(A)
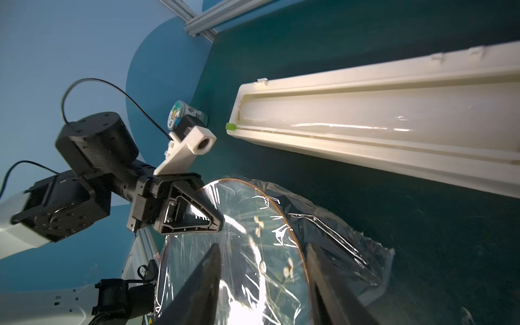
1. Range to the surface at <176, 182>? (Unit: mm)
About 232 mm from the camera.
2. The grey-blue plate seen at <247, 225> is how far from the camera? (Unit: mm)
Around 176 mm.
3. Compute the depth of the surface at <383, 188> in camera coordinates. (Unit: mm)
Roughly 220 mm from the viewpoint.
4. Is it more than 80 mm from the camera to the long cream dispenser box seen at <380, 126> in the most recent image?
yes
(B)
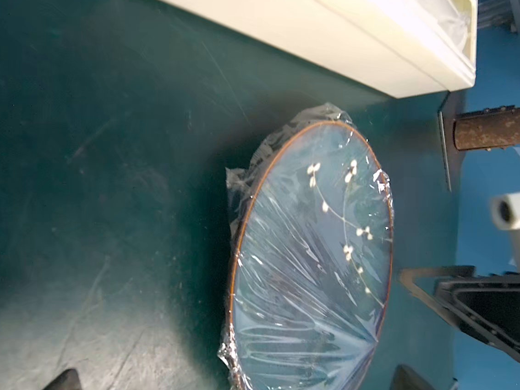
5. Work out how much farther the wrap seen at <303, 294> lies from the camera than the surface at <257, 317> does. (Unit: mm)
The wrap seen at <303, 294> is farther by 34 mm.
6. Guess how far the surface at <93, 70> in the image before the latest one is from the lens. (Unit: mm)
559 mm or so.
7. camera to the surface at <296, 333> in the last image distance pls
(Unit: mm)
Approximately 218 mm.
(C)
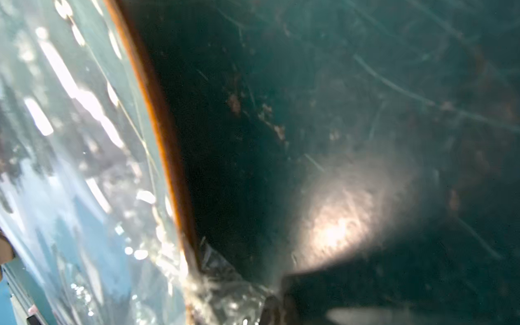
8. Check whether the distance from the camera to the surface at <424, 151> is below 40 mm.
no
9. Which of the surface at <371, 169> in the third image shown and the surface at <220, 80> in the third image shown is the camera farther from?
Probably the surface at <220, 80> in the third image shown.
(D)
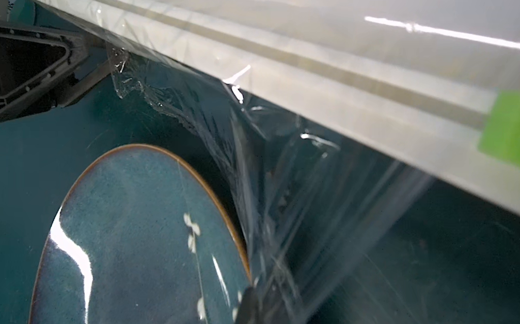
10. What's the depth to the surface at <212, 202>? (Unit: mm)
170 mm from the camera.
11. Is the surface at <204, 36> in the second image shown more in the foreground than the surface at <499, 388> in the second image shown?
yes
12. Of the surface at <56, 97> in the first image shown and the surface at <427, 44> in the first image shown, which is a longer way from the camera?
Looks like the surface at <56, 97> in the first image shown.
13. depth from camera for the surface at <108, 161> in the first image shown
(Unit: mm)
The depth is 229 mm.
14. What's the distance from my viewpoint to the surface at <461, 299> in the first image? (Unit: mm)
161 mm, roughly.
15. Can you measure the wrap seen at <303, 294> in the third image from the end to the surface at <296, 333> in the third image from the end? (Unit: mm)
Just about 25 mm.
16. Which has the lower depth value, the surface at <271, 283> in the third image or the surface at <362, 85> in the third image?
I'd say the surface at <362, 85> in the third image.
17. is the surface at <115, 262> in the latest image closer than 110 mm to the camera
no
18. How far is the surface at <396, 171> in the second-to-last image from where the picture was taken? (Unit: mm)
Looks like 65 mm.
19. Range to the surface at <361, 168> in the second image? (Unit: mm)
It's roughly 255 mm from the lens.
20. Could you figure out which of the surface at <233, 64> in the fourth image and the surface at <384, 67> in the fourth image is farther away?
The surface at <233, 64> in the fourth image is further away.
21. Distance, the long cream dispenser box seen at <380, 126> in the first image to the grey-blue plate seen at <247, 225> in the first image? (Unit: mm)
About 159 mm, straight-line.
